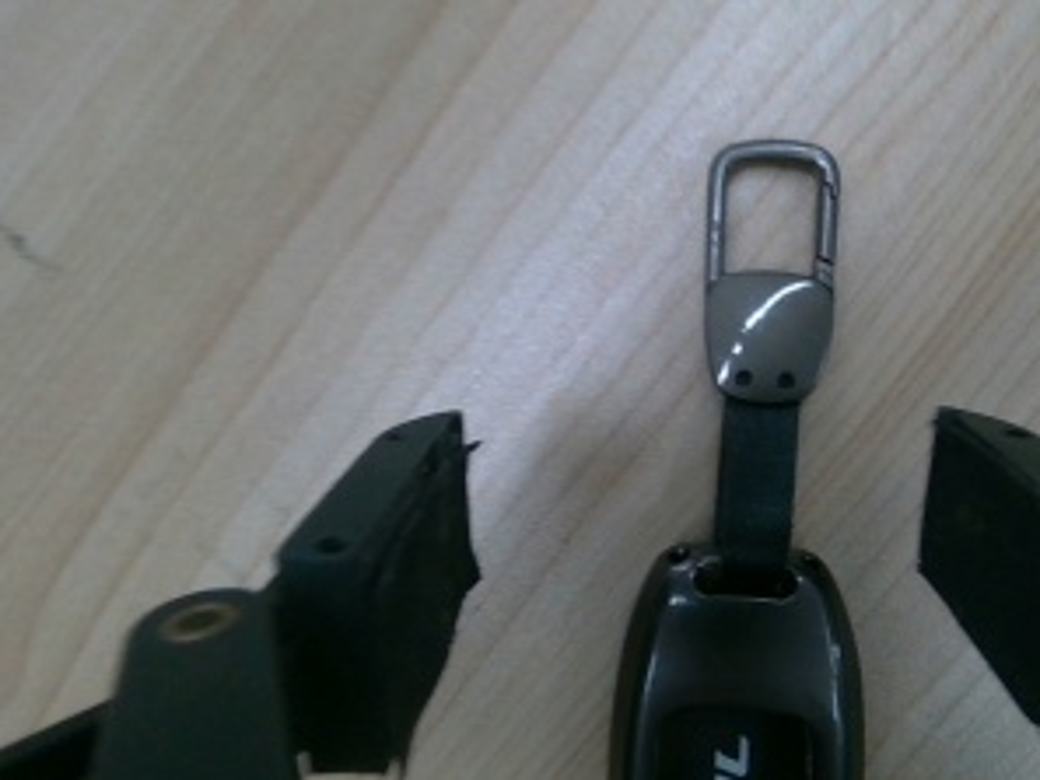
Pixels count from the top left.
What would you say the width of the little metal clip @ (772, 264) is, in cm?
Best guess: 2.1cm.
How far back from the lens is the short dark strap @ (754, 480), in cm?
Somewhere near 12.4cm.
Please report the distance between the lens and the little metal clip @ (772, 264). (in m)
Somewhere near 0.129m.
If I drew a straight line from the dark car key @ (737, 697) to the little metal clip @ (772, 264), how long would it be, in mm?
My estimate is 72mm.
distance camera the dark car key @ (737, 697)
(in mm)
120mm.
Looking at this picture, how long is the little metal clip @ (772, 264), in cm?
around 4.2cm
